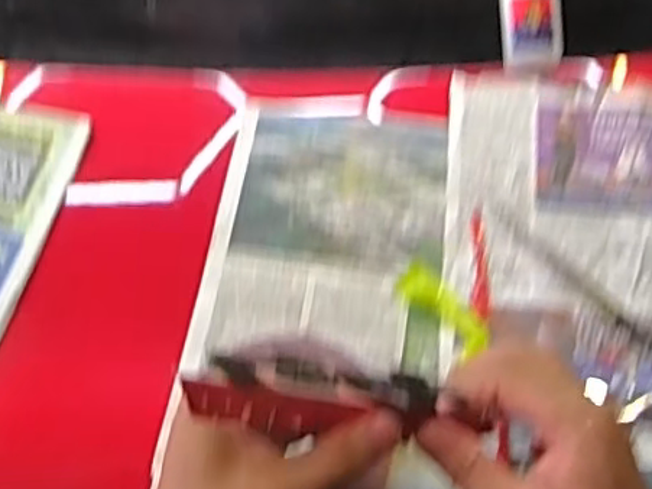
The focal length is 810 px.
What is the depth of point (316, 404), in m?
0.350
